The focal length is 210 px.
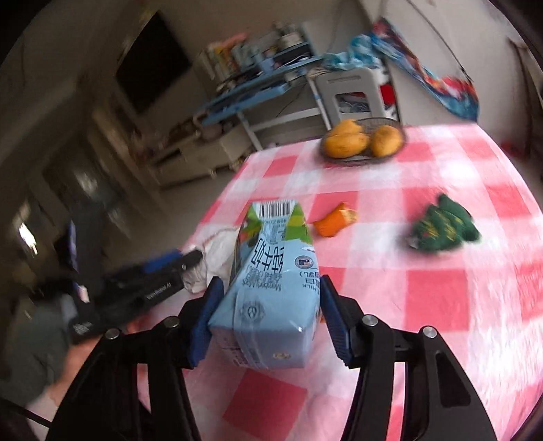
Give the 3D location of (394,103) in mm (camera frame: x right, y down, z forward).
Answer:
(679, -659, 901)

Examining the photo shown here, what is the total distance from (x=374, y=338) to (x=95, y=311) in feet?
0.602

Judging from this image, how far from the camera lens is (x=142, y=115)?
2.090m

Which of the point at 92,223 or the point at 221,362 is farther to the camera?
the point at 221,362

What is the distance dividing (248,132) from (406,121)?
3.636ft

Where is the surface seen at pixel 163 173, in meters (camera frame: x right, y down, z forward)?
(-1.232, -0.546, 2.160)

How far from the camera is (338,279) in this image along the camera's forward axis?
17.1 cm

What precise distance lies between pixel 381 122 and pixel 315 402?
37.7cm

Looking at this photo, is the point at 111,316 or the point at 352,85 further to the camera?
the point at 352,85

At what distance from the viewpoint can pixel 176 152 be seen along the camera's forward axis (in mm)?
1895

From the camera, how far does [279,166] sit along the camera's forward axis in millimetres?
368

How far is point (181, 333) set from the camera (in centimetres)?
6.9

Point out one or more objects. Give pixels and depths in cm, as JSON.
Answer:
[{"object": "carton", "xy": [271, 290], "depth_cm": 9.3}]

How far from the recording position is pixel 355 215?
215 mm

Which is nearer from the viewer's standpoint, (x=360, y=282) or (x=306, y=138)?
(x=360, y=282)

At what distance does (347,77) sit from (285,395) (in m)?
1.200

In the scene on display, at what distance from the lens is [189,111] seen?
5.908 ft

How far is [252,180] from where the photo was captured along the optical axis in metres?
0.371
